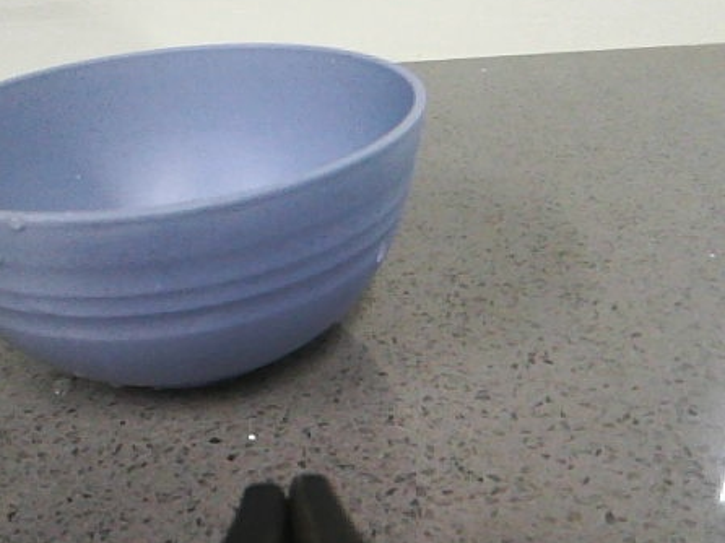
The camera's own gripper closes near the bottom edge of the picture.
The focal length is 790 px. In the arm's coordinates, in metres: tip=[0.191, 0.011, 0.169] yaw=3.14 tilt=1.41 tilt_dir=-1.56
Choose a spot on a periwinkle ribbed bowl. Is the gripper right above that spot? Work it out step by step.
Periwinkle ribbed bowl: at (163, 212)
Spot straight below the gripper: below the image
Gap right in the image ~ -0.023 m
Gap up in the image ~ 0.068 m
Image right, in the arm's axes = (cos(yaw), sin(yaw)) = (cos(3.14), sin(3.14)) = (-1.000, 0.002)
Image up, in the arm's axes = (-sin(yaw), cos(yaw)) = (-0.002, -1.000)
Move = gap right * image right + gap up * image up = -0.023 * (-1.000, 0.002) + 0.068 * (-0.002, -1.000) = (0.023, -0.068) m
Target = tip + move = (0.191, 0.011) + (0.023, -0.068) = (0.214, -0.057) m
Length of the move = sqrt(0.023**2 + (-0.068)**2) = 0.072 m
Lined up (within 0.02 m)? 0.072 >= 0.02, so no
